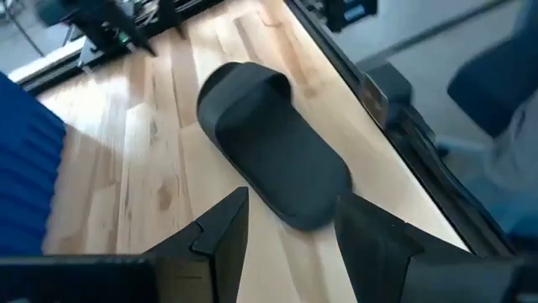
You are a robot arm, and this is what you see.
measured depth of the black slide: 0.271m
lateral correction for the black slide: 0.008m left
